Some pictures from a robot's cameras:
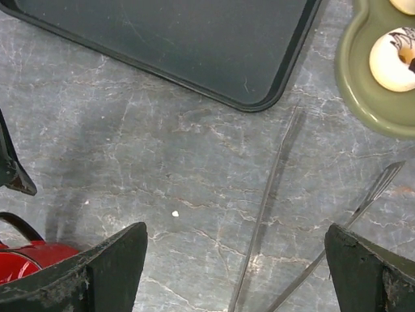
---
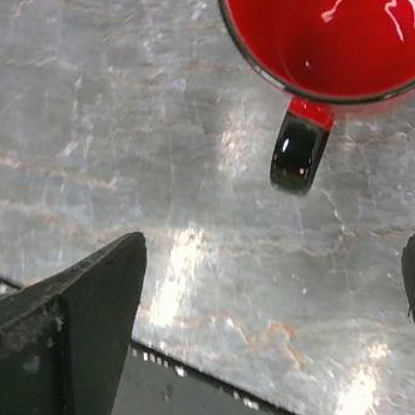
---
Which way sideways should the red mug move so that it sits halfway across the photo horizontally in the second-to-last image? Right
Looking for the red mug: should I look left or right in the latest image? Right
